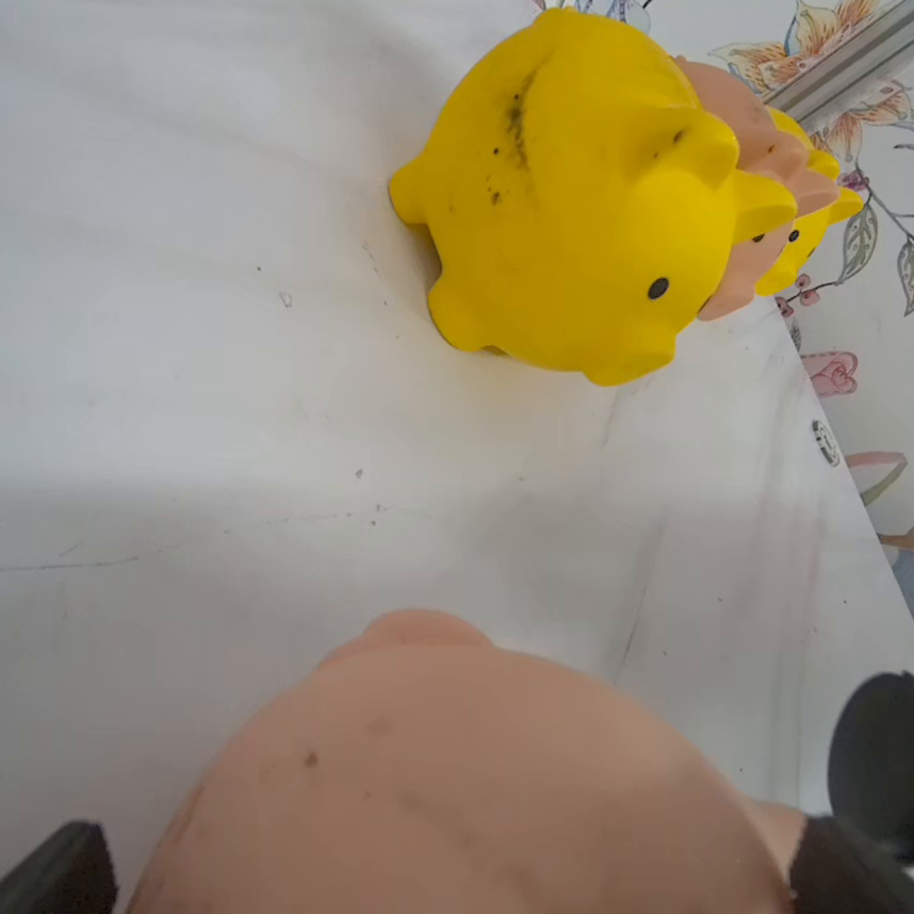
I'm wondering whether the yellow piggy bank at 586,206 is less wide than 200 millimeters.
yes
